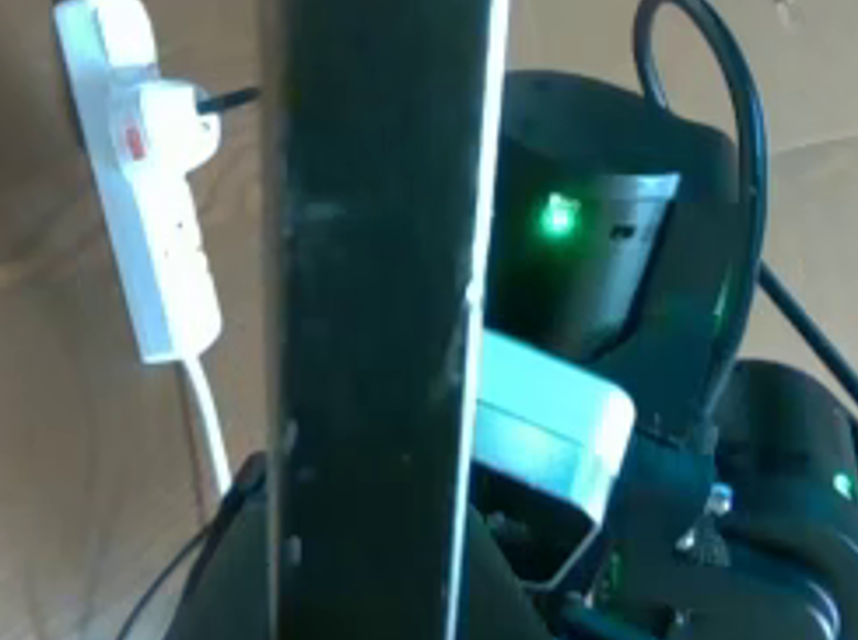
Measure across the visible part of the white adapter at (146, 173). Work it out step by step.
Physical size ≈ 6.0 cm
Edges: (99, 186), (208, 158)
Size in the image = √((208 − 99)² + (186 − 158)²) = 113 px
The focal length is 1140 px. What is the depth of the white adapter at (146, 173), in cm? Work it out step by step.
Depth = focal length × physical size / size in the image = 1140 × 6.0 / 113 = 60.5 cm
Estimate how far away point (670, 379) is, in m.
0.21
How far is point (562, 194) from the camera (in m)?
0.24
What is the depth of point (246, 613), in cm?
7.3
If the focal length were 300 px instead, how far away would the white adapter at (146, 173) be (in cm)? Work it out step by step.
Depth = focal length × physical size / size in the image = 300 × 6.0 / 113 = 15.9 cm
